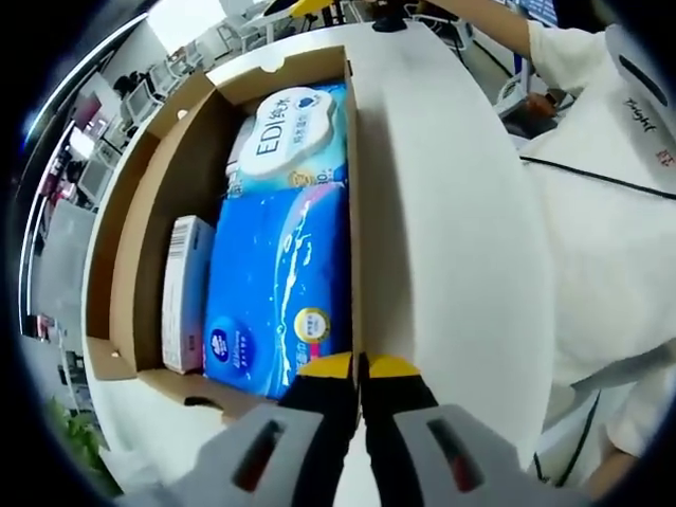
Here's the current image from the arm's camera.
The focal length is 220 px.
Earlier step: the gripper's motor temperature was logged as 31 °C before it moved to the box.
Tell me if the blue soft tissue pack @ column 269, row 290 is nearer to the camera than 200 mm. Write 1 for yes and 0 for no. 1
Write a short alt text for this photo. Wide-angle view of a gripper at an open cardboard box of packaged goods on a white table.
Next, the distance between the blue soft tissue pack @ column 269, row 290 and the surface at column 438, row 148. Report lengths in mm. 204
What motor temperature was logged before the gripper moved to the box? The logged motor temperature was 31 °C.
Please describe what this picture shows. A gripper with yellow-tipped fingers is at the edge of an open cardboard box holding blue packs and a small white carton on a white table, with a person in a white shirt nearby in an office-like room.
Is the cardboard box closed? No, the cardboard box is open.
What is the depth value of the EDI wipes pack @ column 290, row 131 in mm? 149
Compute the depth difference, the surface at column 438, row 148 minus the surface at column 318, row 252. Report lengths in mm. 71
